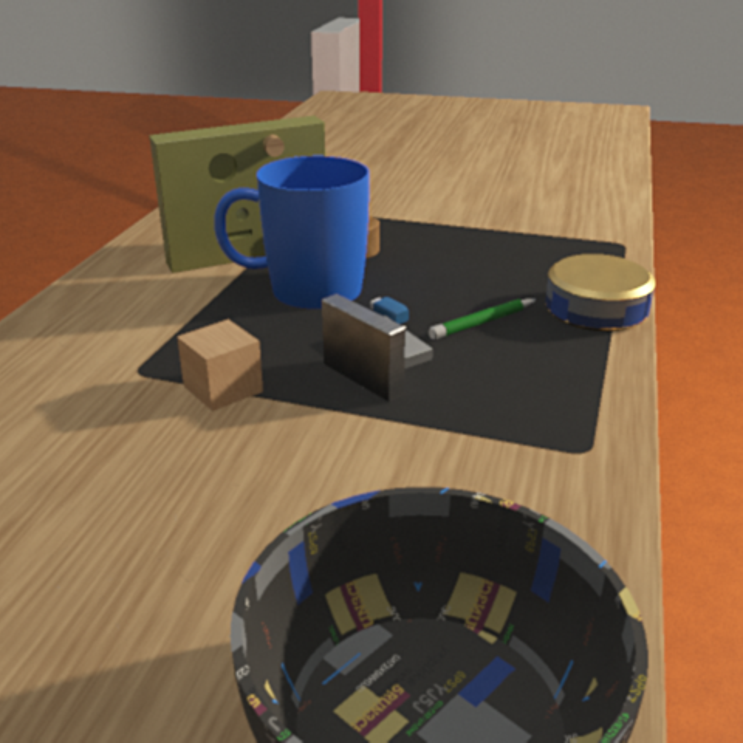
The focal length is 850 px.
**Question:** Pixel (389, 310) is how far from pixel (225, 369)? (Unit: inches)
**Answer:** 6.8 inches

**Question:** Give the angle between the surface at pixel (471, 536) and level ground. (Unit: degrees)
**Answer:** 82 degrees

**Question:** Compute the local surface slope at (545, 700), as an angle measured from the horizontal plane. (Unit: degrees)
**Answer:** 1 degree

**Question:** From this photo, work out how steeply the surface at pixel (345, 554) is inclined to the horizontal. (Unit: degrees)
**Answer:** 79 degrees

